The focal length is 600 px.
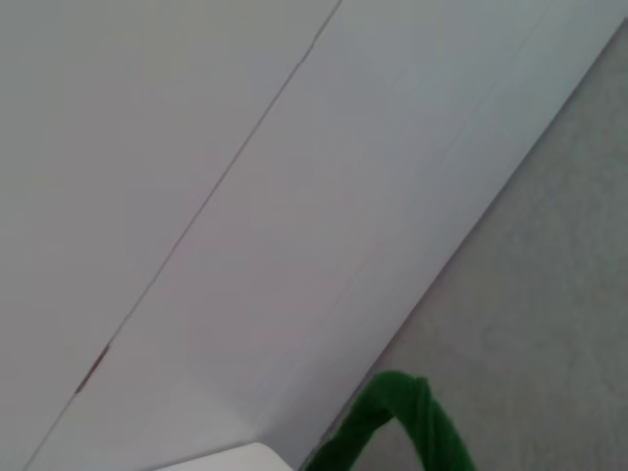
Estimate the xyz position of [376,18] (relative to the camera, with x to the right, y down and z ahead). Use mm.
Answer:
(52, -167, 457)

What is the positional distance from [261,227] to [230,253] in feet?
0.119

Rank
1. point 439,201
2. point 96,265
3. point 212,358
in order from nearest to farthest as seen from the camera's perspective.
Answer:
point 96,265 < point 212,358 < point 439,201

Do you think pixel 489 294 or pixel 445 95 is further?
pixel 489 294

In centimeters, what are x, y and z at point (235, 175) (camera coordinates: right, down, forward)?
(-5.2, -4.6, 43.7)

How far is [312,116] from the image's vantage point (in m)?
0.469

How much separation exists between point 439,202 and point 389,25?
0.395 meters

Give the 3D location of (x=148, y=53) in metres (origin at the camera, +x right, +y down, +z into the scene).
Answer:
(-0.084, -0.098, 0.318)

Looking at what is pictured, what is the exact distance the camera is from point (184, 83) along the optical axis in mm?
350

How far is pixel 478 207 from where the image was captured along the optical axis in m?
0.993

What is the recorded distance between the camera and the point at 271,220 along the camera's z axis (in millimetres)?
512

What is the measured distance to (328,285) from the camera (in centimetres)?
69.7

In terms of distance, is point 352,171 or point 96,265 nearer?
point 96,265

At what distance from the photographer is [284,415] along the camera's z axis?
84.8cm

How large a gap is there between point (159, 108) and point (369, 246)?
1.384 ft

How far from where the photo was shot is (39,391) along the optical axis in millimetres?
410

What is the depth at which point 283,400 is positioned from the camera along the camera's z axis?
0.809 meters

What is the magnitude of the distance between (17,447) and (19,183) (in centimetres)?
22.2

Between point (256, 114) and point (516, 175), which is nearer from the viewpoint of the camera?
point (256, 114)

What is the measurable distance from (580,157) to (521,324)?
11.53 inches

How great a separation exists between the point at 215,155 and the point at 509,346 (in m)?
0.762

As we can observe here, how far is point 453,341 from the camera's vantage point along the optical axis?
105.5 centimetres

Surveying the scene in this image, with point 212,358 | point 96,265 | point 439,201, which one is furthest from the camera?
point 439,201
